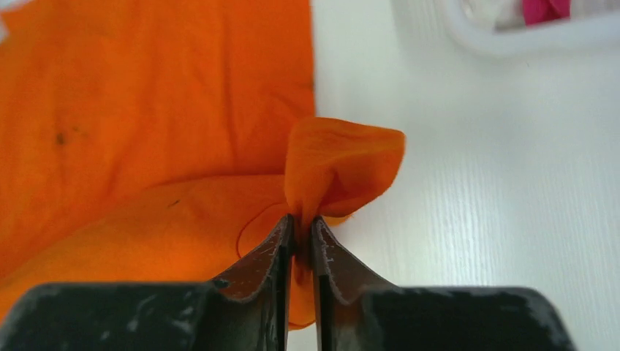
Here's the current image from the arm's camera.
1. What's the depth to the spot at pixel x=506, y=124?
28.8 centimetres
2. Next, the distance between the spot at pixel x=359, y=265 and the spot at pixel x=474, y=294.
5.6 centimetres
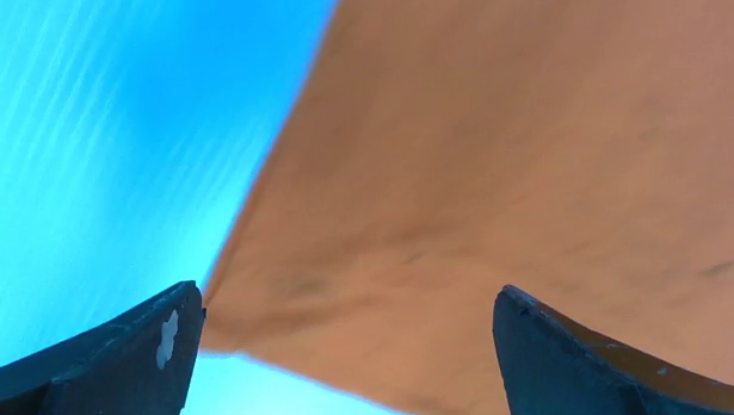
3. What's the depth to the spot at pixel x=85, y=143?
19.1 centimetres
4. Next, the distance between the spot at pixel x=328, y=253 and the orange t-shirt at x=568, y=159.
11.3 centimetres
